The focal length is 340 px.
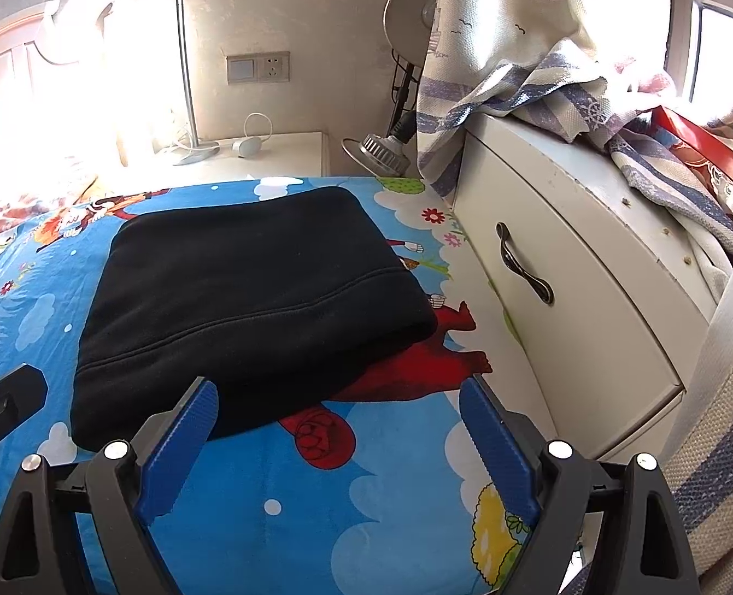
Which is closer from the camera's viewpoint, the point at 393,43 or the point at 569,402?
the point at 569,402

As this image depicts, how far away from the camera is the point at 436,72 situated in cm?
37.9

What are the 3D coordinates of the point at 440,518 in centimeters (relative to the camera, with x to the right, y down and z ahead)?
(5.6, 15.8, 20.1)

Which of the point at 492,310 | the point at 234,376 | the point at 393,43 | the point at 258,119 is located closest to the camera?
the point at 234,376

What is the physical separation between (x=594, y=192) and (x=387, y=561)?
0.307m

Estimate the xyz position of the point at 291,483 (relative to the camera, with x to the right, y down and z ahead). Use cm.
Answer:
(-5.2, 13.6, 21.3)

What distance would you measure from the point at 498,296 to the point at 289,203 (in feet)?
0.857

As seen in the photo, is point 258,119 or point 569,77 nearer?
point 569,77

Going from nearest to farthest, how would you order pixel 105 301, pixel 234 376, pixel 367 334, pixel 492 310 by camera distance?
pixel 234 376, pixel 367 334, pixel 105 301, pixel 492 310

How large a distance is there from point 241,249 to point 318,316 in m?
0.118

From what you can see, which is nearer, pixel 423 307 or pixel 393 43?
pixel 423 307

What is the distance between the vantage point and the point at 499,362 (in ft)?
1.002

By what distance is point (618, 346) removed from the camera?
0.191 metres

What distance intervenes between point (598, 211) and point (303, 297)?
0.779ft

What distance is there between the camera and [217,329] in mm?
222

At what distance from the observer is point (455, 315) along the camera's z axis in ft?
1.134

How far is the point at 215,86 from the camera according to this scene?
714mm

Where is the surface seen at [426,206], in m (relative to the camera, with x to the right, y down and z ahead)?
(0.094, -0.142, 0.508)

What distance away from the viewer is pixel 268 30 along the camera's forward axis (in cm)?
63.6

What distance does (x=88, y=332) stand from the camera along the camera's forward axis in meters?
0.230

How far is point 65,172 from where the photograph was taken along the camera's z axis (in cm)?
56.6

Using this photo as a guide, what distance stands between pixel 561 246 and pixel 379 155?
46.3 cm

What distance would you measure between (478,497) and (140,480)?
23.4 cm
